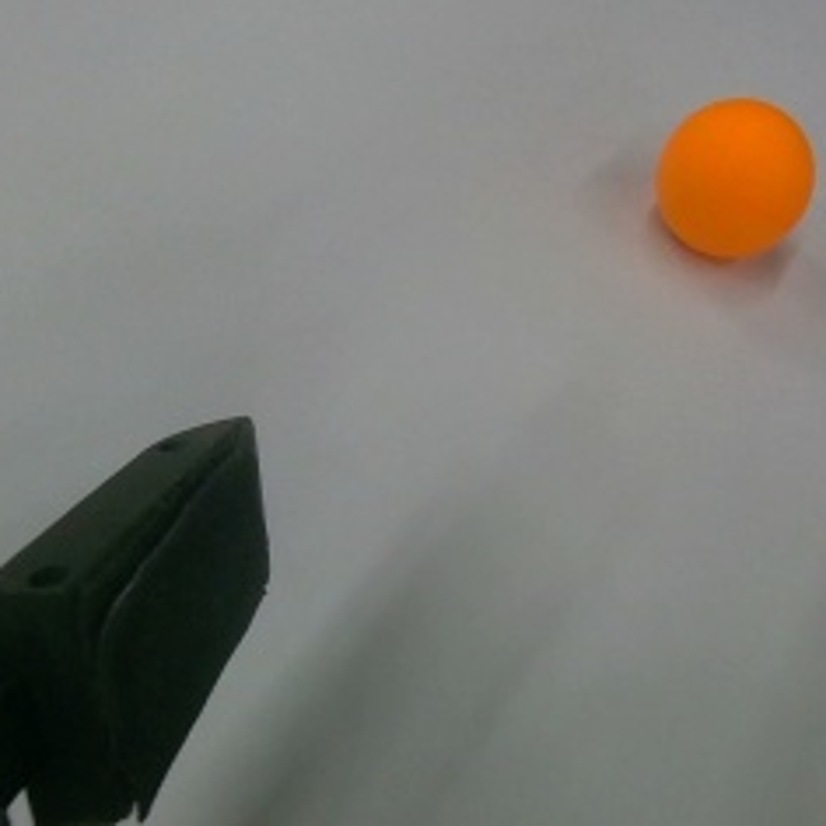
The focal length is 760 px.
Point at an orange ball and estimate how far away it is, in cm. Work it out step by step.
Position in the image: (736, 169)
Opposite edges: (682, 126), (786, 229)
Span in the image = sqrt((786 - 682)^2 + (229 - 126)^2) = 146 px
Actual span ≈ 3.7 cm
Depth = focal length * actual span / span in the image = 760 * 3.7 / 146 = 19.3 cm
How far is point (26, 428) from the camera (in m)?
0.147
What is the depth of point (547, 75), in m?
0.241
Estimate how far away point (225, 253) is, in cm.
17.9
